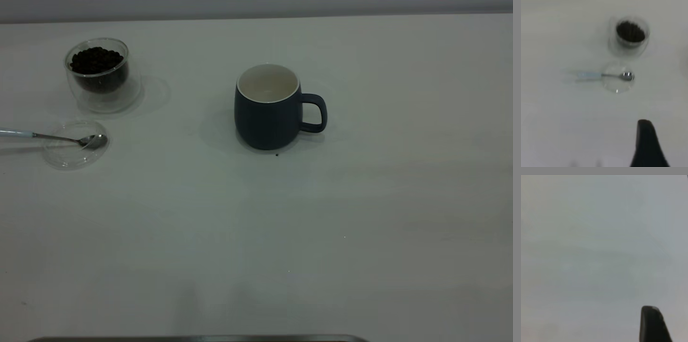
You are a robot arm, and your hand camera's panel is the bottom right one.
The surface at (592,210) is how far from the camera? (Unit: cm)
It's roughly 62.0 centimeters from the lens.
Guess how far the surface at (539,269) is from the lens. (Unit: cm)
It's 52.1 centimeters away.
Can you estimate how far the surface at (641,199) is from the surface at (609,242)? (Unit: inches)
About 6.4 inches apart.
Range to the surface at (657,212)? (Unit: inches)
The camera is 25.3 inches from the surface at (657,212).
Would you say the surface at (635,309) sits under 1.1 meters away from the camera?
yes
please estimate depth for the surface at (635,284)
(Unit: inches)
It's roughly 21.0 inches from the lens.
